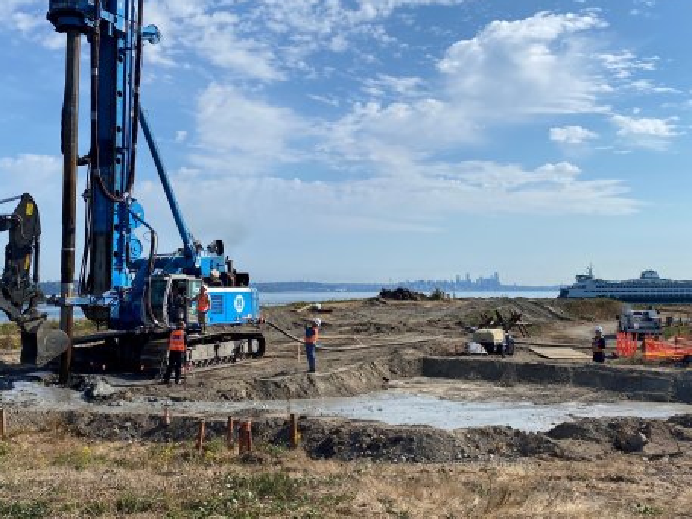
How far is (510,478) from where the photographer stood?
10.1 metres

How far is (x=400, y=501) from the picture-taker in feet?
28.3

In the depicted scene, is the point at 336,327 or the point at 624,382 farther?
the point at 336,327

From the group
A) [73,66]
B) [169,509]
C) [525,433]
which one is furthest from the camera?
[73,66]

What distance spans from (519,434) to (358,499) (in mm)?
4948

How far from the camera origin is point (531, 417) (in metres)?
17.0

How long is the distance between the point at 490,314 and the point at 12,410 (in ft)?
90.5

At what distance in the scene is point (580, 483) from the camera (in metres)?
9.82

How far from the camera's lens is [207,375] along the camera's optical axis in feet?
72.3

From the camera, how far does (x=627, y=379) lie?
21218 millimetres

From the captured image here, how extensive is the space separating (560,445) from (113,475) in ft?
21.6

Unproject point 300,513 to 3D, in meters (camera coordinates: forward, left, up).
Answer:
(7.76, 0.43, -2.44)

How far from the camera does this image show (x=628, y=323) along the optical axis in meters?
33.3

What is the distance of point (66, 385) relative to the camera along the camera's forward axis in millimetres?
19112

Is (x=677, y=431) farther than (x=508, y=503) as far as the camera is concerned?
Yes

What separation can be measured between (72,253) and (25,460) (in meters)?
7.82

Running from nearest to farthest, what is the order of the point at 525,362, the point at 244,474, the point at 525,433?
1. the point at 244,474
2. the point at 525,433
3. the point at 525,362

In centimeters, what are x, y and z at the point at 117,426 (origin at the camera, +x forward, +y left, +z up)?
(1460, 410, -301)

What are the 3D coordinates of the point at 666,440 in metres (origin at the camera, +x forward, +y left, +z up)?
(13.02, -5.29, -2.98)

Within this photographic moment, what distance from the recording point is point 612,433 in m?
13.0

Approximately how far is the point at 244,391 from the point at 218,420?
16.2 ft

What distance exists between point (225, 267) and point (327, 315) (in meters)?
22.1

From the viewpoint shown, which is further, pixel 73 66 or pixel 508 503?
pixel 73 66
